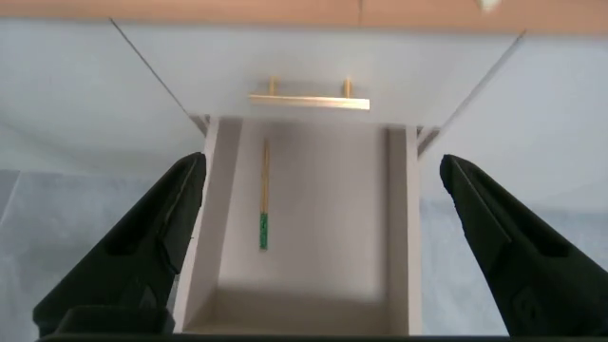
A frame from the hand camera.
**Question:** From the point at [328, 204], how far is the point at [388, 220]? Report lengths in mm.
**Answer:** The distance is about 120 mm.

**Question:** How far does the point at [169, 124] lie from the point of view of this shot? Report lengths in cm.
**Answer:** 54.4 cm or so.

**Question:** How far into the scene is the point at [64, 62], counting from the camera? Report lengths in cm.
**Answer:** Around 38.4 cm.

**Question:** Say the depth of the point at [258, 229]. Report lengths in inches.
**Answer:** 24.3 in or so.

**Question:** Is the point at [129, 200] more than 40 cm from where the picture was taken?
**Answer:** Yes.

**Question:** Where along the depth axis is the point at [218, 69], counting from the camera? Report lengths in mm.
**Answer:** It's about 383 mm away.

